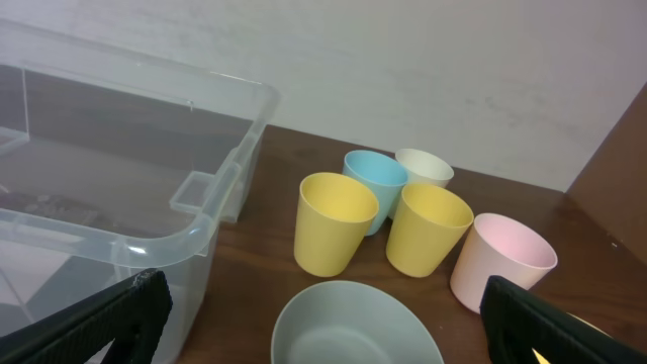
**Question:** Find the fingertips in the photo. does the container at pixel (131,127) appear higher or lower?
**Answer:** higher

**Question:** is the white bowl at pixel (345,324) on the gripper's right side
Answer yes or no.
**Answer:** yes

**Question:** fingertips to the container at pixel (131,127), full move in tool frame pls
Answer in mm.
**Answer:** 213 millimetres to the left; 26 millimetres down; 282 millimetres forward

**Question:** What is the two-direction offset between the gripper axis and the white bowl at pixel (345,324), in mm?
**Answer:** 20 millimetres to the right; 154 millimetres down

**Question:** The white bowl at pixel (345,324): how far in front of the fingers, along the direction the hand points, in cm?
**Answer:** 13 centimetres

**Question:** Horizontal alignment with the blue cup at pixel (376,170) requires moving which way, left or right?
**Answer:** right

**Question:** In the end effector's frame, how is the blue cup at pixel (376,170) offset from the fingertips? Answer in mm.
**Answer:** 67 millimetres to the right; 85 millimetres down; 301 millimetres forward

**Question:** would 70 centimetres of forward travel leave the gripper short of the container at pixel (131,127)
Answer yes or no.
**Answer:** no

